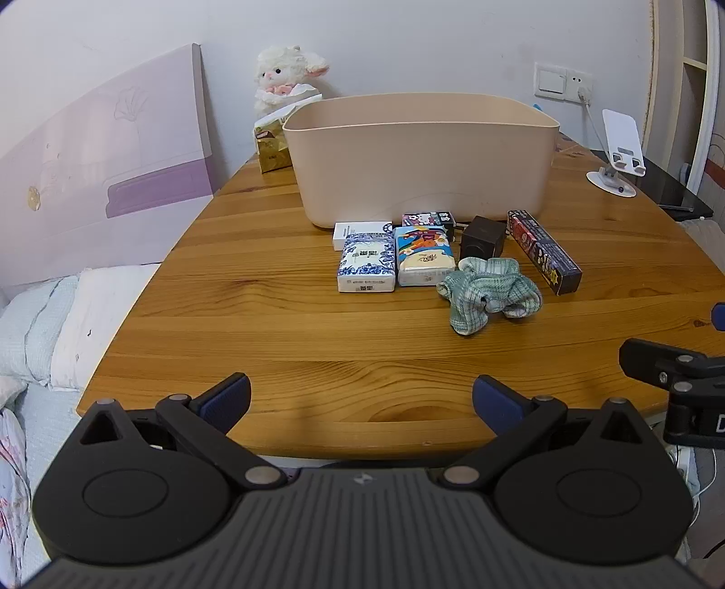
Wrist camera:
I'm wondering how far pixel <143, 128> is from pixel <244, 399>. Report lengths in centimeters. 80.9
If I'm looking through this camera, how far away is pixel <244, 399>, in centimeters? 12.8
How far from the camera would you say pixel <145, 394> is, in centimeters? 21.2
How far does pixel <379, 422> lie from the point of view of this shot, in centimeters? 18.9
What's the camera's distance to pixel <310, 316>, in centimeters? 26.3
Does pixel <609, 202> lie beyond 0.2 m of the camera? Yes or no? Yes.
